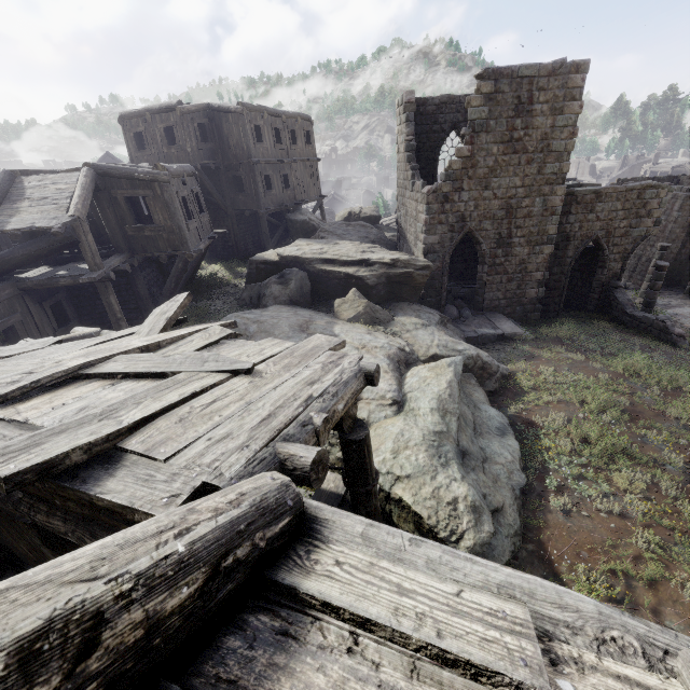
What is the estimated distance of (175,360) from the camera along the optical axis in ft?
12.6

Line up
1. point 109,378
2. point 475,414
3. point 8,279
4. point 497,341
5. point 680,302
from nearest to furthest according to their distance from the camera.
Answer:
point 109,378 → point 475,414 → point 8,279 → point 497,341 → point 680,302

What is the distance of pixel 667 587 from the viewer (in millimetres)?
5543

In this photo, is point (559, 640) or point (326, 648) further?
point (559, 640)

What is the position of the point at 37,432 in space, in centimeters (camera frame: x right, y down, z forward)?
(-216, 62, 243)

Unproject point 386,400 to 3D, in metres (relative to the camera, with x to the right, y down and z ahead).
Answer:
(0.96, 1.29, 8.01)

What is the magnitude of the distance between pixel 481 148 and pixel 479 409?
10.7 metres

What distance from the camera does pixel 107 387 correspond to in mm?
3422

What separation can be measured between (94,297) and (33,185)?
396 centimetres

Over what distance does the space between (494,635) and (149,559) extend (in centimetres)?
122

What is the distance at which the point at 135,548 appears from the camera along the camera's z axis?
3.50 feet

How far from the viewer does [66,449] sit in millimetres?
2223

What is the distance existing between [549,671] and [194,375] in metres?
3.34

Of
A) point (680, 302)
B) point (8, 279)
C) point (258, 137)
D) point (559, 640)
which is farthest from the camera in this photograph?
point (680, 302)

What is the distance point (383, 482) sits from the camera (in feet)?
20.1

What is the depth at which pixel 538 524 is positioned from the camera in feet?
22.2

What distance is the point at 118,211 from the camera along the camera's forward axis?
1232cm

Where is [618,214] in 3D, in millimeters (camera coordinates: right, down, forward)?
(13059, -6259, 16484)

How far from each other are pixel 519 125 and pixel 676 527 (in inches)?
551

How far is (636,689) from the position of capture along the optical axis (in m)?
1.17

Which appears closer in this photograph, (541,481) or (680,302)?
(541,481)

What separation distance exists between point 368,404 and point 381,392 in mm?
413
